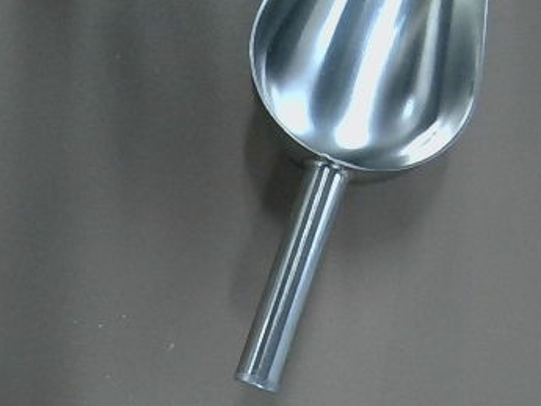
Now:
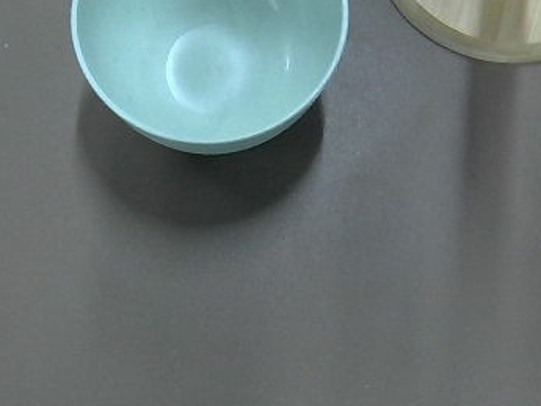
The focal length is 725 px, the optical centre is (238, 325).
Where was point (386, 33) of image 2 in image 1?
out of view
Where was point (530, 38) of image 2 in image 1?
out of view
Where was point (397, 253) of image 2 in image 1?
out of view
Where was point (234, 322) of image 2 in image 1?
out of view
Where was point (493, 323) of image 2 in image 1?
[61, 118]
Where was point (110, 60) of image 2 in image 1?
out of view
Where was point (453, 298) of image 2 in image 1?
[13, 91]
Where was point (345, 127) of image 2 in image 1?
out of view
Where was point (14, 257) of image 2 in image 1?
out of view
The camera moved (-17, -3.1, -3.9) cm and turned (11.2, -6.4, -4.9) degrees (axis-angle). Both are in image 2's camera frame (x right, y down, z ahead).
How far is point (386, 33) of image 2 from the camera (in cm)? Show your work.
Match in image 1: out of view, so can't triangulate
Depth by eye ≈ 40.9 cm
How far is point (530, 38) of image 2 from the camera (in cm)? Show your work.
Match in image 1: out of view, so can't triangulate
Depth by eye ≈ 39.5 cm
